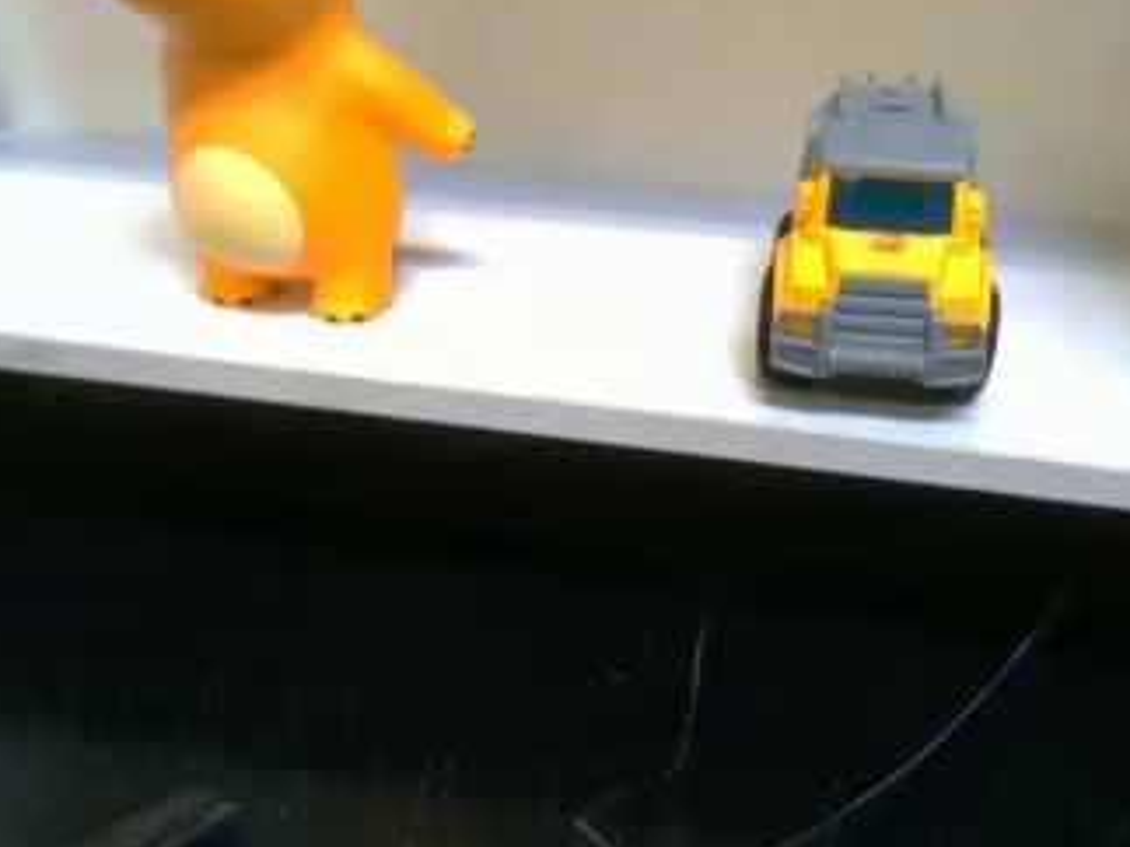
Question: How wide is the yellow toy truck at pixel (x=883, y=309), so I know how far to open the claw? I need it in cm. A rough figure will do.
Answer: 5

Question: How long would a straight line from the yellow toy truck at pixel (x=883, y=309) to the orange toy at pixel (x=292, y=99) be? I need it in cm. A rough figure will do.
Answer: 17

